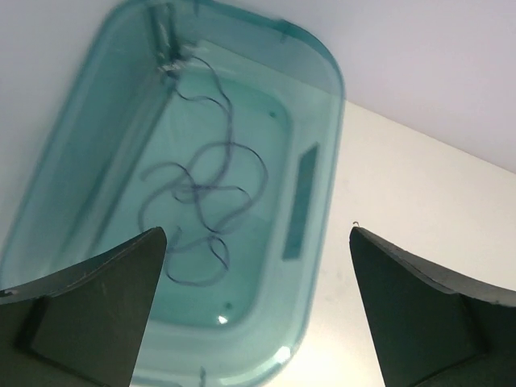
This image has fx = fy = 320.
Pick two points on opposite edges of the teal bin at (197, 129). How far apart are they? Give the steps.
Physical span ≈ 25.8 cm
Opposite edges: (42, 157), (323, 234)
Apparent span = √((323 - 42)² + (234 - 157)²) = 291 px
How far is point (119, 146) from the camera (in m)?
0.358
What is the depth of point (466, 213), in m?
0.411
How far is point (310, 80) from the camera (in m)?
0.359
